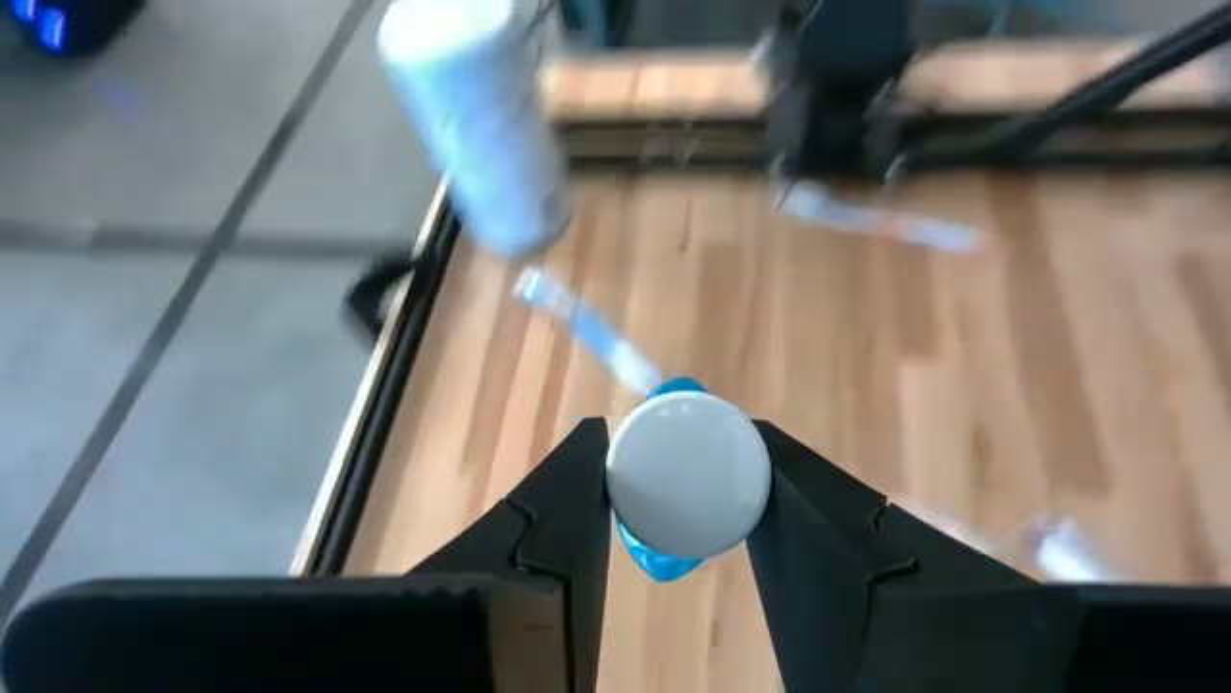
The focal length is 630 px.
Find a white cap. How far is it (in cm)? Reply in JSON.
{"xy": [685, 453], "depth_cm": 8.5}
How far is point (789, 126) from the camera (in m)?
0.585
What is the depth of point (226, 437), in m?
1.566
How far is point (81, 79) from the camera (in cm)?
253.6
